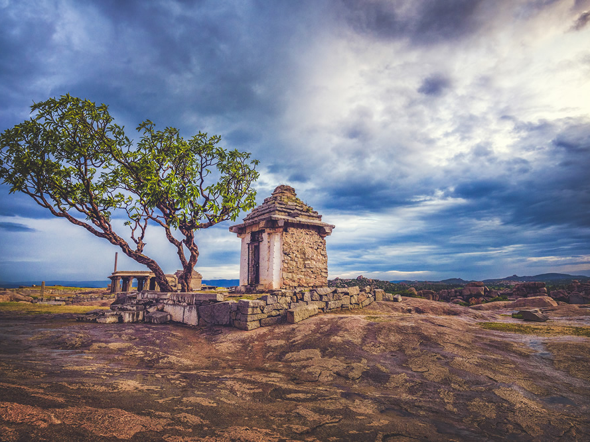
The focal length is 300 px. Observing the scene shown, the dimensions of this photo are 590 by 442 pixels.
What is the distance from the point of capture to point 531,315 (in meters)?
11.0

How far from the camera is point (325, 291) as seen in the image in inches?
488

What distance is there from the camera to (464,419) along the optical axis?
402cm

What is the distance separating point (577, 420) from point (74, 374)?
24.4 feet

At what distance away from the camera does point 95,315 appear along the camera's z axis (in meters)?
11.3

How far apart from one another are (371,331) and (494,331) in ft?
12.6

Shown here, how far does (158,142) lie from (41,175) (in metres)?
4.96

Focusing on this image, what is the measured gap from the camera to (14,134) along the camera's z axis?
41.8 feet

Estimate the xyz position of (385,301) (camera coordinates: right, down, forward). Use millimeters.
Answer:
(4511, 4024, 14628)

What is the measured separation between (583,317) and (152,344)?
16777mm

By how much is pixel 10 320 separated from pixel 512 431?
14600 mm

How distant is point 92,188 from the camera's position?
14.7 metres

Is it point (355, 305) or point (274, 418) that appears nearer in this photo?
point (274, 418)

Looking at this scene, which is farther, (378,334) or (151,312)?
(151,312)

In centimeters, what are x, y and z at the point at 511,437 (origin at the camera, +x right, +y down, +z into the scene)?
(267, 268, 360)

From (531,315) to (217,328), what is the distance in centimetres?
1163

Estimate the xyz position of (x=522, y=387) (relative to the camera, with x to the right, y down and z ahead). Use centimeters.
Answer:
(385, 283, 493)

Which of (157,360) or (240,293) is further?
(240,293)

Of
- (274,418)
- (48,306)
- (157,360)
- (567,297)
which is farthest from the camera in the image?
(567,297)

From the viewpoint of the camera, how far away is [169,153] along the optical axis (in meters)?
14.5

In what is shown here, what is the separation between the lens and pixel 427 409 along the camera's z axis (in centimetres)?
431

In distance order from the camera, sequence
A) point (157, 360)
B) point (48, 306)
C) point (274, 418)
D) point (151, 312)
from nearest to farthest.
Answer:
1. point (274, 418)
2. point (157, 360)
3. point (151, 312)
4. point (48, 306)

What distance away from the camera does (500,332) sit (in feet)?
28.0
